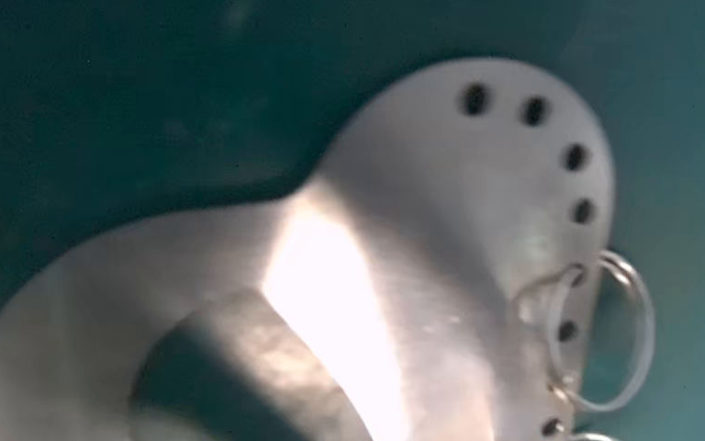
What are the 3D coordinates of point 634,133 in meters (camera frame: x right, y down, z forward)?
(0.041, -0.012, 0.083)

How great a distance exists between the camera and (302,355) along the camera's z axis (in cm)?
8.4

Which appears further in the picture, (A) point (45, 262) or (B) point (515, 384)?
(B) point (515, 384)

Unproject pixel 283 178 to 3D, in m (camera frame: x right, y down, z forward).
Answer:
(-0.007, -0.004, 0.074)

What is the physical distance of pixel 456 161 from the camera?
7.7 cm

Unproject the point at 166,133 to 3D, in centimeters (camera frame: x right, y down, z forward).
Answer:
(-1.7, -0.8, 6.9)

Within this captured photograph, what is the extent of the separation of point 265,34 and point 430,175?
23 millimetres

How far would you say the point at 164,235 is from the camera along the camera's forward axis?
7.3 centimetres

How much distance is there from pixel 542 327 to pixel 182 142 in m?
0.056

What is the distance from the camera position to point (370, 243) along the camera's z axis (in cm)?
7.9

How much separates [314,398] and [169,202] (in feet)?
0.103

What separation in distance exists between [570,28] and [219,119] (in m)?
0.041

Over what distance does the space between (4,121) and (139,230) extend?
0.014m

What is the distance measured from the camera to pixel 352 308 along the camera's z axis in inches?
3.24

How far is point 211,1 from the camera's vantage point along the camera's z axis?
6.5 cm

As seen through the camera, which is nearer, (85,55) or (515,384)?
(85,55)

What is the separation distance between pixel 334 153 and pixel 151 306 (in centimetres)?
2.5

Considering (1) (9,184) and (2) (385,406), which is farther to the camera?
(2) (385,406)

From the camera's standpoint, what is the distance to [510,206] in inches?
3.22

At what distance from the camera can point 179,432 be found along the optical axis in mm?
85

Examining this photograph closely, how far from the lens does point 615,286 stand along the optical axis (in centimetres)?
9.5
